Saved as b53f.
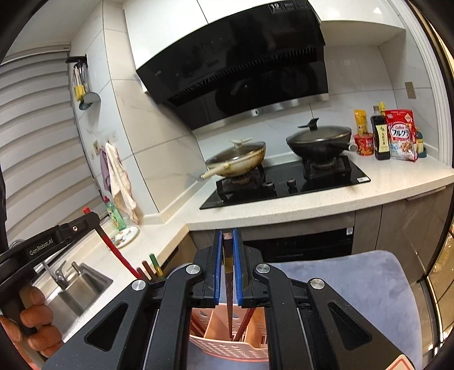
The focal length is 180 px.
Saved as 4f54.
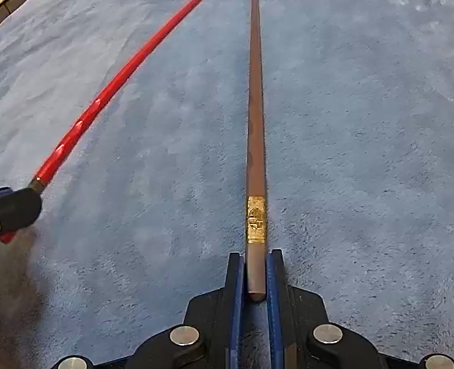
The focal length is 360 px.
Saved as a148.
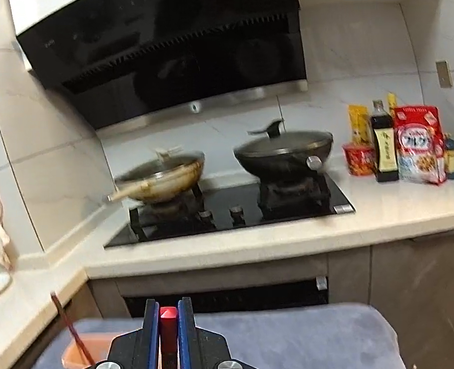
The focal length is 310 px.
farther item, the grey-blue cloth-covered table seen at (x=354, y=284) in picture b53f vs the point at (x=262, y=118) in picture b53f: The point at (x=262, y=118) in picture b53f.
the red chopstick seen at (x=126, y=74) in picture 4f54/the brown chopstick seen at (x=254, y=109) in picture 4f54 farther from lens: The red chopstick.
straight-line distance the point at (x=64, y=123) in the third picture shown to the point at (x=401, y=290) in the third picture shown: 50.2 inches.
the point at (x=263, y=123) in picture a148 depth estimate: 48.7 inches.
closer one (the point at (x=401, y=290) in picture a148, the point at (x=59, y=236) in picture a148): The point at (x=401, y=290) in picture a148.
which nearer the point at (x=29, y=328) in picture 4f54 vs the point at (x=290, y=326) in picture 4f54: The point at (x=290, y=326) in picture 4f54.
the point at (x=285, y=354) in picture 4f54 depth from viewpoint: 2.8 inches.
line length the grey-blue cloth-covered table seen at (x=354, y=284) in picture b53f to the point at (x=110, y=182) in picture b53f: 40.7 inches.
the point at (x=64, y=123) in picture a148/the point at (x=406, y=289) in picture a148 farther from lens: The point at (x=64, y=123) in picture a148.
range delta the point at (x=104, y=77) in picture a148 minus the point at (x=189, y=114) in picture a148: -8.4 inches.
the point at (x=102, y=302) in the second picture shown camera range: 5.3 inches.
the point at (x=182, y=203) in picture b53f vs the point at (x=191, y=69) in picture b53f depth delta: 10.8 inches.
